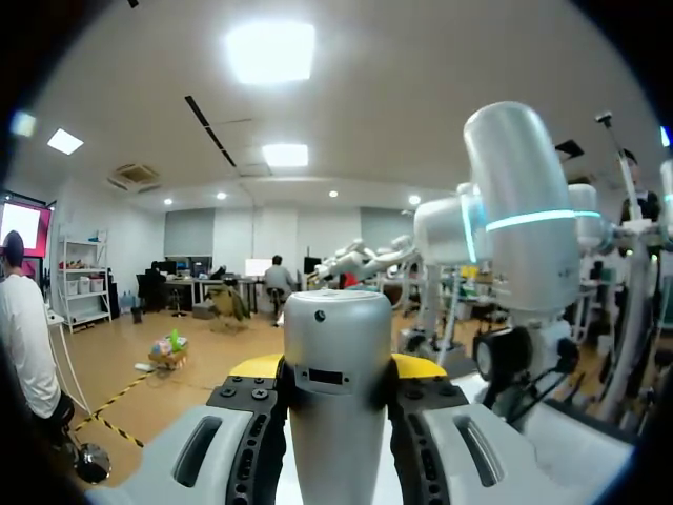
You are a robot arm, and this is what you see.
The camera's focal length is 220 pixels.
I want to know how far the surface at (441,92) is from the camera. 146.6 centimetres or so.
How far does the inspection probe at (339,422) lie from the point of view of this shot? Around 7.3 centimetres.
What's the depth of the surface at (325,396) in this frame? I'd say 7.5 centimetres.
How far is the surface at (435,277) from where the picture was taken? About 210.2 centimetres from the camera.
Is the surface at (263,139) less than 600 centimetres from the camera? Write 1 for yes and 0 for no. 1
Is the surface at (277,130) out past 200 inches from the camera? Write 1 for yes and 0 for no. 0
